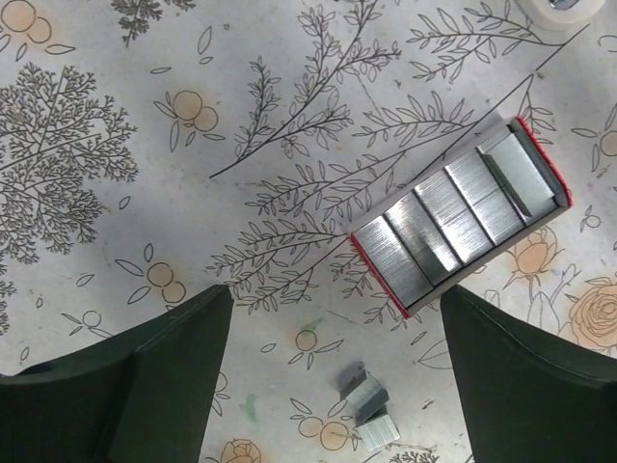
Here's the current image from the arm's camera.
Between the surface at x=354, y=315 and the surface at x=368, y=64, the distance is 90 millimeters.
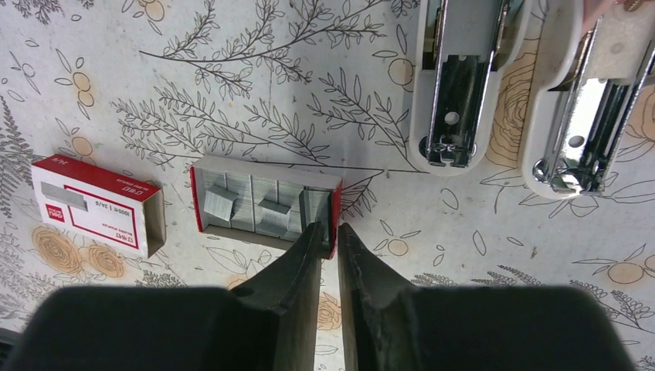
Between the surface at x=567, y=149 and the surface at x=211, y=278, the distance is 185 millimeters.
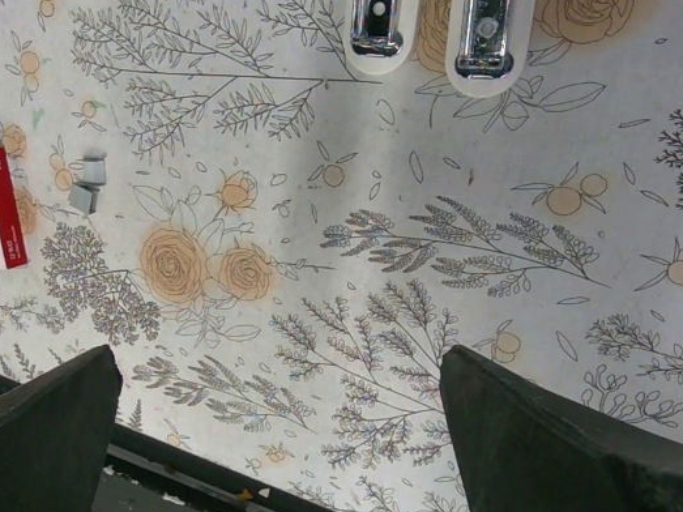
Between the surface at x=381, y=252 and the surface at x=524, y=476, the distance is 152 millimeters.
